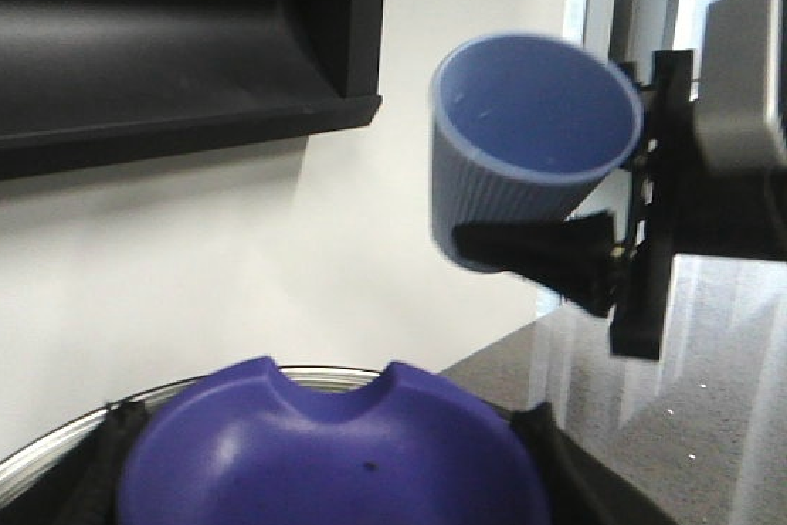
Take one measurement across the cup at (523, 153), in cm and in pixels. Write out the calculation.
Actual size ≈ 8.2 cm
Edges: (431, 153), (630, 153)
Size in pixels = 630 - 431 = 199 px
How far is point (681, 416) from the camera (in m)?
0.700
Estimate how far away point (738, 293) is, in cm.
98.1
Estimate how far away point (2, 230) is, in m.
0.410
